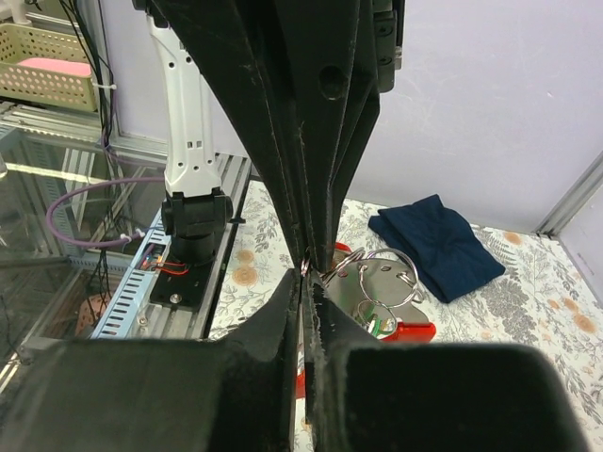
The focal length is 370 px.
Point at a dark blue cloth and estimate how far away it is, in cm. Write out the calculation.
Pixel: (436, 237)
Opposite edges: (402, 207), (478, 287)
Apparent span = sqrt((478 - 402)^2 + (287 - 207)^2) = 110 px
Real span: about 20.7 cm
Depth = focal length * real span / apparent span = 370 * 20.7 / 110 = 69.6 cm
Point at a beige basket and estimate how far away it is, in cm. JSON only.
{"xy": [28, 84], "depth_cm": 77.8}
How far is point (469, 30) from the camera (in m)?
0.619
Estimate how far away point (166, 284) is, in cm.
52.8
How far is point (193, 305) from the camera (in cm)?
51.3
